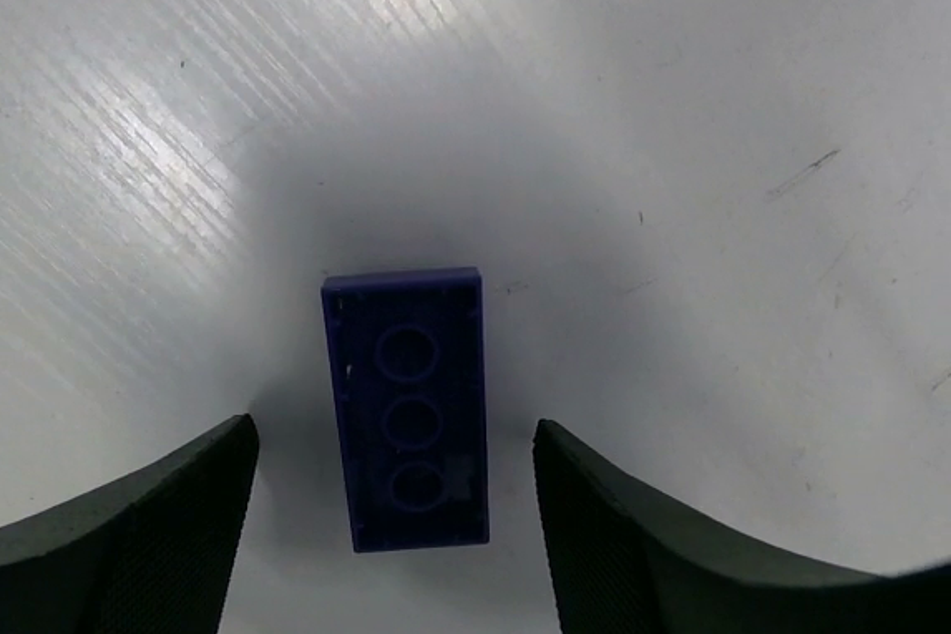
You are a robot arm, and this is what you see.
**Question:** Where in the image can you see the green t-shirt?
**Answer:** This image doesn't seem to have a green t-shirt in it.

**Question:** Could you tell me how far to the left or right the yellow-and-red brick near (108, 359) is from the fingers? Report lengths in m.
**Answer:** No yellow-and-red brick in view, so I can't say.

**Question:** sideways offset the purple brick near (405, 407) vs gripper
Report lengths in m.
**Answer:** 0.004 metres right

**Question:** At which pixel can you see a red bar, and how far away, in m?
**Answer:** No red bar in view, so I can't say.

